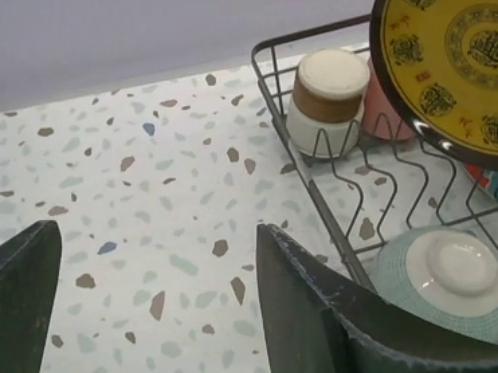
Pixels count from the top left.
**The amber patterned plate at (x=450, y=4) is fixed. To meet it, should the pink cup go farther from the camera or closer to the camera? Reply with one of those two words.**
closer

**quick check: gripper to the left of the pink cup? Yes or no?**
yes

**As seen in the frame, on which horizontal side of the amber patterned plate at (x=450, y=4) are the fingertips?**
left

